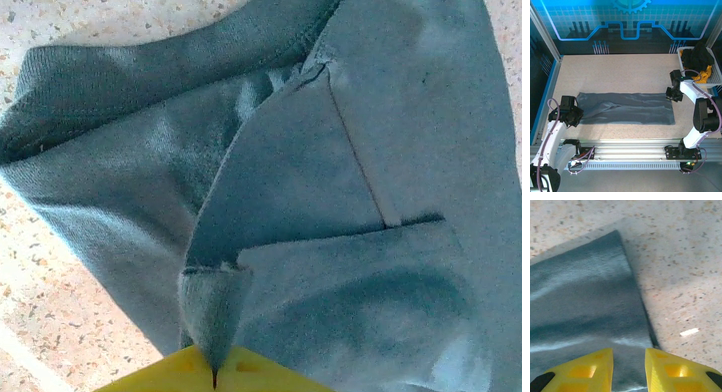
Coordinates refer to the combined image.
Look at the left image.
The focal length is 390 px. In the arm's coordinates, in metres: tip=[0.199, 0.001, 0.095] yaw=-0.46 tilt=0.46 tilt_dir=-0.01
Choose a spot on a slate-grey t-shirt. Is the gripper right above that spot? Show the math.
Slate-grey t-shirt: pixel (340, 185)
Where the gripper would land: (139, 257)
Offset right in the picture ~ 0.102 m
Offset up in the picture ~ 0.022 m
Picture right, in the arm's axes = (cos(yaw), sin(yaw)) = (cos(-0.46), sin(-0.46)) = (0.896, -0.444)
Picture up, in the arm's axes = (-sin(yaw), cos(yaw)) = (0.444, 0.896)
Move = offset right * picture right + offset up * picture up = 0.102 * (0.896, -0.444) + 0.022 * (0.444, 0.896) = (0.101, -0.026) m
Target = tip + move = (0.199, 0.001) + (0.101, -0.026) = (0.300, -0.025) m
Distance to move = sqrt(0.101**2 + (-0.026)**2) = 0.104 m
Lined up (within 0.02 m)? 0.104 >= 0.02, so no
